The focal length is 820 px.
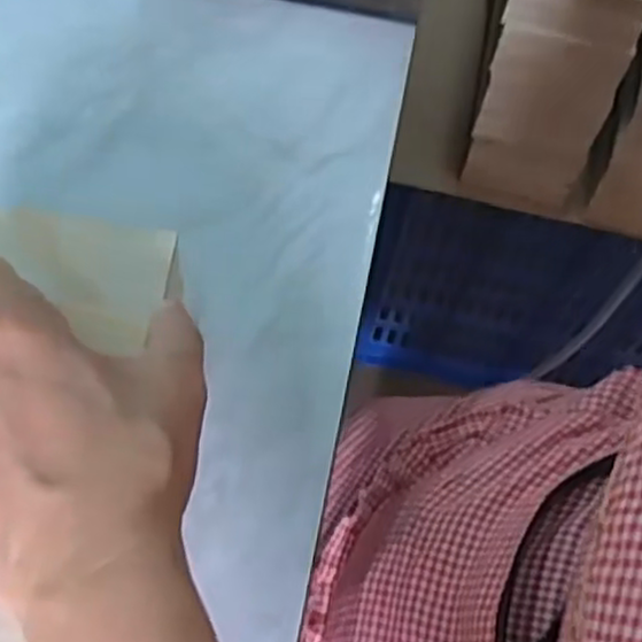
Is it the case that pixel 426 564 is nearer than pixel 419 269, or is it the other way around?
pixel 426 564

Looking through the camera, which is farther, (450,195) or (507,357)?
(507,357)

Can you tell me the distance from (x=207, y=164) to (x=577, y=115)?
39.7 centimetres

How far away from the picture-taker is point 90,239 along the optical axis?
33.7 cm

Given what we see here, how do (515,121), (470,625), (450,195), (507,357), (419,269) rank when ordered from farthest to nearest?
(507,357)
(419,269)
(450,195)
(515,121)
(470,625)

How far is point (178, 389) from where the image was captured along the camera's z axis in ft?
0.897

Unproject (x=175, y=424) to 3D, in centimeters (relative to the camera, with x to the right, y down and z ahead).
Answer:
(-4.8, 3.4, 26.4)

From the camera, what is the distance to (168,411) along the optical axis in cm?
26.5

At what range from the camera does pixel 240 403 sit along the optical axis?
0.380m

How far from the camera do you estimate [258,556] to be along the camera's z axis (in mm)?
346

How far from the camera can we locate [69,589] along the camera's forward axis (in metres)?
0.224

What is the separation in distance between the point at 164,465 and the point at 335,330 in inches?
6.59

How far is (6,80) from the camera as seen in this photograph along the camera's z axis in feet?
1.482

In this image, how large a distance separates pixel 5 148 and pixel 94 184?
54mm

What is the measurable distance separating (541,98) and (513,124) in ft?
0.120

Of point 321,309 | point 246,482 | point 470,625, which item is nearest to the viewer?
point 470,625

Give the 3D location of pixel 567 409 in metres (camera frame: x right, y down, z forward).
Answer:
(0.117, 0.043, 0.399)

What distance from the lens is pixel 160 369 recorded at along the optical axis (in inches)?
10.94

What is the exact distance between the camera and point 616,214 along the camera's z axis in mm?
768

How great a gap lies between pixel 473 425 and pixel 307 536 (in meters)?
0.132

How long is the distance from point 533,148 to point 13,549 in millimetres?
625

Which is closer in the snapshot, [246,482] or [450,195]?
[246,482]

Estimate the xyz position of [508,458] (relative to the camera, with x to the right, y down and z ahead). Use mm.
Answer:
(86, 64, 383)
